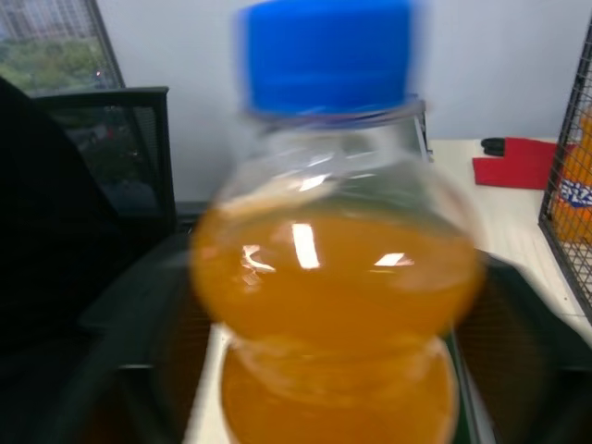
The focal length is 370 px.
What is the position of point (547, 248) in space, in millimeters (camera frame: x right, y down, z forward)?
(249, 25, 360)

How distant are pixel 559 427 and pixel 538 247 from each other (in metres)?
0.361

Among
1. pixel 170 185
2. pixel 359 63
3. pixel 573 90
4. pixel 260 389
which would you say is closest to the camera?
pixel 359 63

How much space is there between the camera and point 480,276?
0.075 meters

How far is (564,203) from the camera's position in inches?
13.96

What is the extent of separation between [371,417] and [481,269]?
0.125 feet

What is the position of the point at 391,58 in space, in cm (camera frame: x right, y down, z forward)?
(1.5, -2.6, 5.6)

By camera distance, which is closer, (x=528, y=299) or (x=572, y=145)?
(x=528, y=299)

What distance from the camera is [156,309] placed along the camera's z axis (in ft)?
0.208

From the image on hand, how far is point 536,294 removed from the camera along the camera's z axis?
0.069m

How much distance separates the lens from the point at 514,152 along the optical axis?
0.525 meters

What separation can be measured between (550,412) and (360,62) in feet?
0.216

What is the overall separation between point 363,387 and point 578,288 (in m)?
0.329

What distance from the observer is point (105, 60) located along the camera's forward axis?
812 mm

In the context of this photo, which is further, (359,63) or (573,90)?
(573,90)

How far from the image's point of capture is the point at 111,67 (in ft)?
2.680

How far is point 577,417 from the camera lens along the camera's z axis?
0.060 metres

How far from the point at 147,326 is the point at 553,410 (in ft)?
0.227

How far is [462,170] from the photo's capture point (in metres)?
0.513

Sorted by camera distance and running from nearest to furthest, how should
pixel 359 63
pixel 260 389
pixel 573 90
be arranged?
pixel 359 63
pixel 260 389
pixel 573 90

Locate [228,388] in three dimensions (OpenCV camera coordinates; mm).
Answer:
(-15, 38, 83)

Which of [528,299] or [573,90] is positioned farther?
[573,90]

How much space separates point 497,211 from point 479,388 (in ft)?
1.320
